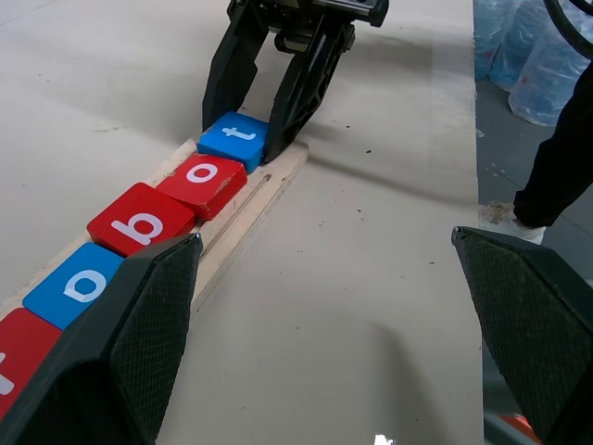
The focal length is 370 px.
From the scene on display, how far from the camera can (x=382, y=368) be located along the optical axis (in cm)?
12.5

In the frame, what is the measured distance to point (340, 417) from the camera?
11.5 cm

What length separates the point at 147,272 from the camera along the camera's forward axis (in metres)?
0.073

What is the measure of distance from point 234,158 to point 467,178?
0.123 meters

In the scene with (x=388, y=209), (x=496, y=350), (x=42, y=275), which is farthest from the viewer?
(x=388, y=209)

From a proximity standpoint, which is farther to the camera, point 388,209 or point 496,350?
point 388,209

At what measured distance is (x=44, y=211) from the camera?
0.548 feet

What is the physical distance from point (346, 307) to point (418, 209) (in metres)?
0.066

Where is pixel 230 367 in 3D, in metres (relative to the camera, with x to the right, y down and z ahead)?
(-0.022, 0.050, 0.124)

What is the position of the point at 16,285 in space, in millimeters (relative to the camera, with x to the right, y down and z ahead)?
(-108, 25, 139)

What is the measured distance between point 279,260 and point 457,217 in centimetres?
8.9

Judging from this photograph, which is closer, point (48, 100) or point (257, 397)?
point (257, 397)

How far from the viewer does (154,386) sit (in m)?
0.069

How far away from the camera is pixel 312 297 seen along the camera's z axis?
14.3cm

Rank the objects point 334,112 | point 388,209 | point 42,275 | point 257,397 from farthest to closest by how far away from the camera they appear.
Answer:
point 334,112 → point 388,209 → point 42,275 → point 257,397

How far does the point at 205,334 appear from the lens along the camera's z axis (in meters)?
0.131

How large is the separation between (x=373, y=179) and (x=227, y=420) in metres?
0.129

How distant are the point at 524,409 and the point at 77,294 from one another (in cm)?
12.9

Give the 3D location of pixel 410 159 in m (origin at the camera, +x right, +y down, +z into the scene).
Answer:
(0.063, -0.034, 0.202)

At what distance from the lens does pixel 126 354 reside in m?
0.060

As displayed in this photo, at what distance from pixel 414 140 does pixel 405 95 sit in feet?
0.168

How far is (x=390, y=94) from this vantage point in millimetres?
248

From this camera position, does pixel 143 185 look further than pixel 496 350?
Yes
